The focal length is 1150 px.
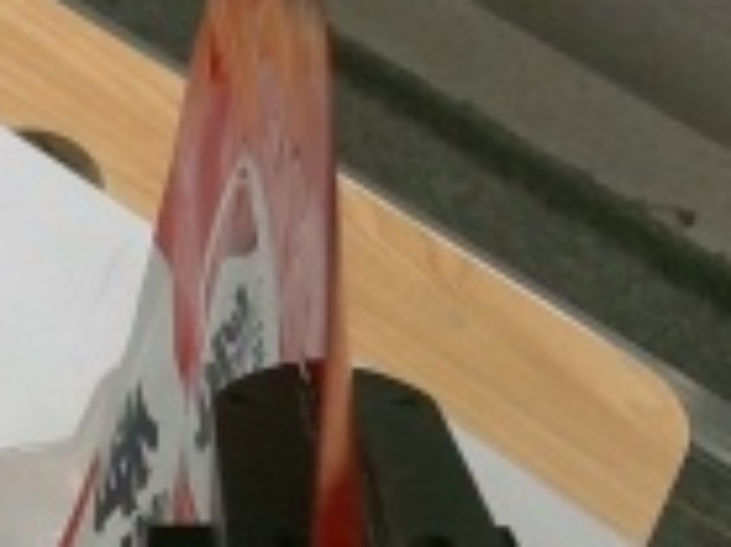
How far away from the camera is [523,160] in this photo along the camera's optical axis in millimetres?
1457

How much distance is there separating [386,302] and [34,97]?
0.507 ft

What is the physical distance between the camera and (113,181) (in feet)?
1.367

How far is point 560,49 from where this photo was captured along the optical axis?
162.3 cm

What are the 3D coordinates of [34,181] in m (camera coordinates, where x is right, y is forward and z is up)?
(-0.112, 0.379, 0.031)

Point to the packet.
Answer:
[260,155]

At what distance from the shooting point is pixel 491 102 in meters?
1.510

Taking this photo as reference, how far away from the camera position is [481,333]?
433mm

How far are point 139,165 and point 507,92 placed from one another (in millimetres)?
1154

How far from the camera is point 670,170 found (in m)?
1.537

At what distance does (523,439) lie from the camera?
0.409 m

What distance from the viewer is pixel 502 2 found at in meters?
1.653

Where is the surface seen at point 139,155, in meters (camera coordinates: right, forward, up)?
(-0.086, 0.430, 0.044)

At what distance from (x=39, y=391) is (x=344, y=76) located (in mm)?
1158
